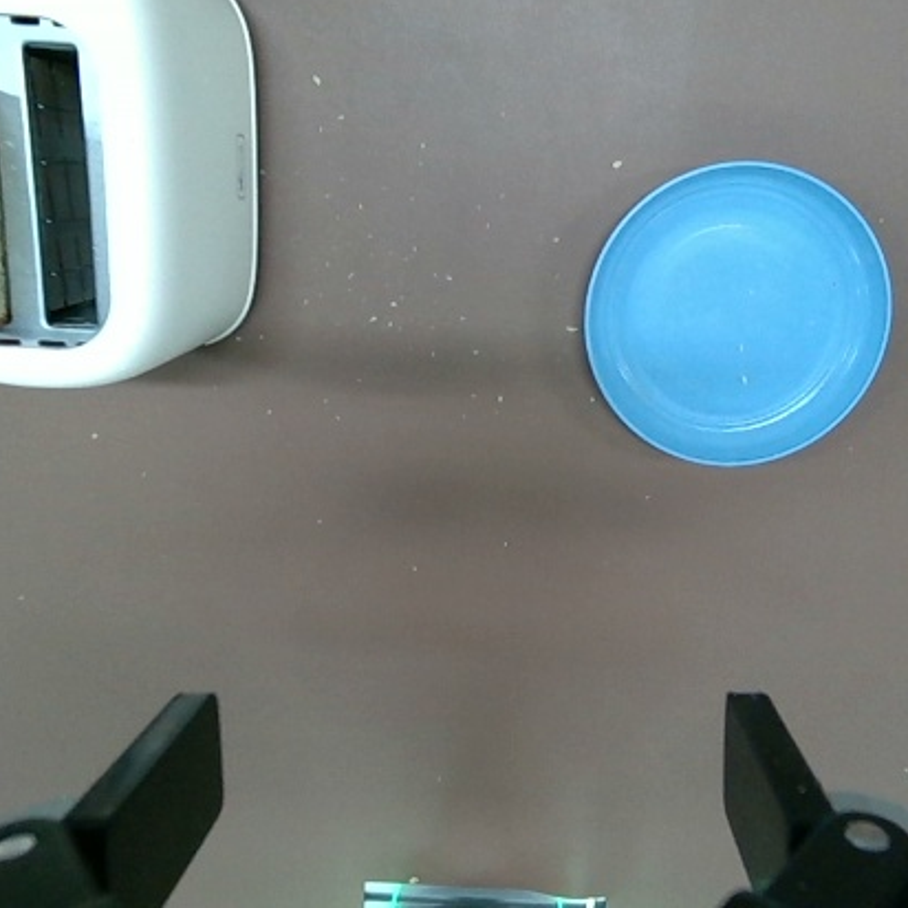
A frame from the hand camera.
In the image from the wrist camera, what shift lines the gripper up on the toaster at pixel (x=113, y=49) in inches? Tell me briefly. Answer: Correction is 7.0 inches left and 7.7 inches up.
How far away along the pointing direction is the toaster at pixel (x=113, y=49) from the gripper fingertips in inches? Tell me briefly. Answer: Still 9.2 inches.
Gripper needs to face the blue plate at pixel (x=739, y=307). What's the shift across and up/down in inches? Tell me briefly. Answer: 5.8 inches right and 3.2 inches up should do it.
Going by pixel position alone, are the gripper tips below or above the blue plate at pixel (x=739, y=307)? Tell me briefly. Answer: In the image, the gripper tips are below the blue plate at pixel (x=739, y=307).
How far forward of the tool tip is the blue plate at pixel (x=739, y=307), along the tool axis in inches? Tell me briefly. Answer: Something like 16.1 inches.
